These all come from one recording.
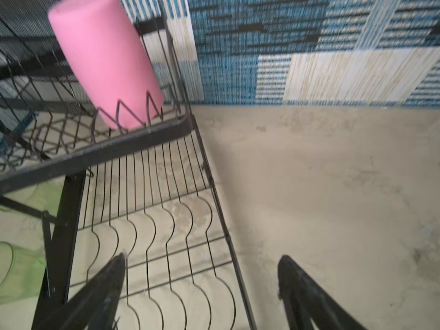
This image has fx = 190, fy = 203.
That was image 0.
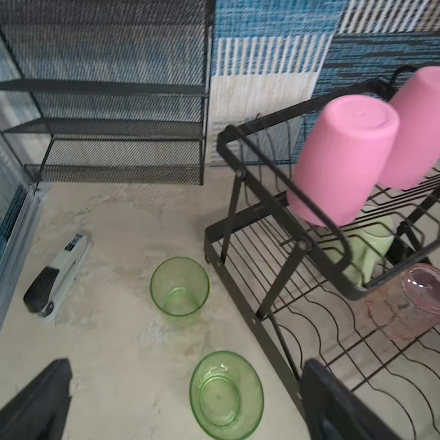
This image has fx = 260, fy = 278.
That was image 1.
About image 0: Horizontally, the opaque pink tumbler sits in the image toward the left.
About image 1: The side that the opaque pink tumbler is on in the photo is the right.
